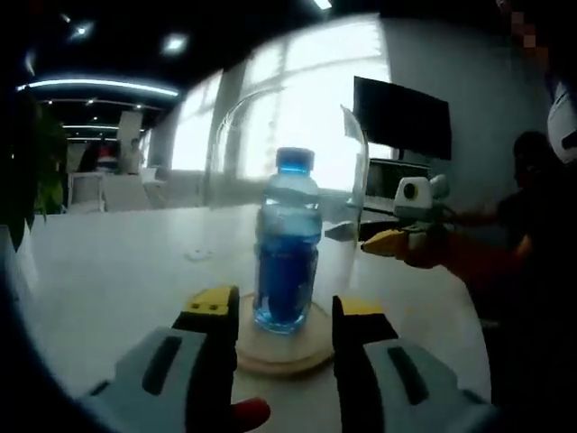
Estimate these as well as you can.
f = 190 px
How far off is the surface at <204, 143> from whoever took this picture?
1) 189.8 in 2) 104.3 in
2)
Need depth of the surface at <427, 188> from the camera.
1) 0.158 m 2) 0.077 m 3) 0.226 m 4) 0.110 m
3)
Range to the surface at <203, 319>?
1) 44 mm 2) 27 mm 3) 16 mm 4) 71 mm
4)
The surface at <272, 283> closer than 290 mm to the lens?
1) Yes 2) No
1)
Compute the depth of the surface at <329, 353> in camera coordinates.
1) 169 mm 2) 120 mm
1)
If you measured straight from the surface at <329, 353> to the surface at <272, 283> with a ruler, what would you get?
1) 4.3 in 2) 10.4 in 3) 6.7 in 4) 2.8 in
1)
